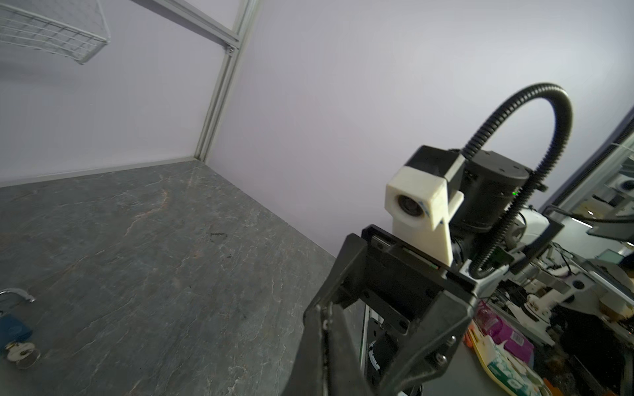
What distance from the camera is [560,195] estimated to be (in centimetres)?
58.7

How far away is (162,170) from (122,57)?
10.55 inches

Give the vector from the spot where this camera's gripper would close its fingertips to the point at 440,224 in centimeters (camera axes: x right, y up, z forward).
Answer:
(8.1, 3.2, 5.6)

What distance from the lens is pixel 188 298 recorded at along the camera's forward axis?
15.43 inches

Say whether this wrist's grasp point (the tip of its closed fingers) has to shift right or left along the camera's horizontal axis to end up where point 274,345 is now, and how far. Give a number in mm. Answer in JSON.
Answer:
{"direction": "left", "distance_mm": 83}

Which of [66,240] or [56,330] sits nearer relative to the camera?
[56,330]

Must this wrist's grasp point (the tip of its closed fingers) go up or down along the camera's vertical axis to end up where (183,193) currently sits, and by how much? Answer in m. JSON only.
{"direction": "up", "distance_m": 0.055}

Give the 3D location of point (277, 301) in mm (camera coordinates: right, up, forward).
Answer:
(-94, -215, 483)

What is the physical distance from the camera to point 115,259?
38.2 centimetres

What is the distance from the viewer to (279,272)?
55.2 centimetres

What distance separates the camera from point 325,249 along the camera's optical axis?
2.412ft

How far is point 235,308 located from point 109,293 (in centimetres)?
19.0

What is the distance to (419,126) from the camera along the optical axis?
0.65m

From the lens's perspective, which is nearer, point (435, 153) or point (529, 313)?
point (435, 153)

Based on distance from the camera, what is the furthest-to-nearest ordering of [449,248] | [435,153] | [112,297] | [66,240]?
1. [66,240]
2. [112,297]
3. [449,248]
4. [435,153]

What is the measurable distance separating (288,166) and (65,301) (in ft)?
1.86

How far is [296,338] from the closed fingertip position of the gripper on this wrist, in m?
0.40

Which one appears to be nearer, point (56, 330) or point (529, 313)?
point (56, 330)

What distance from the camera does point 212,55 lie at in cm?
67.0

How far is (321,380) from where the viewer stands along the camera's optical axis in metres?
0.06

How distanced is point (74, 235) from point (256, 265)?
0.32 m

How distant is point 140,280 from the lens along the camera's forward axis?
377mm

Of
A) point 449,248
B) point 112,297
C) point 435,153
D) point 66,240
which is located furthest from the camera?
point 66,240

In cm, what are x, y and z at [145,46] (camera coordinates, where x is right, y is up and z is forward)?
(-39.8, 31.5, 50.3)

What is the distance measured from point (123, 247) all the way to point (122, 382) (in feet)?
0.71

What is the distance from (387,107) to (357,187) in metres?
0.24

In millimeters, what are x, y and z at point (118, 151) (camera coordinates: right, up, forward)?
(-514, 103, 565)
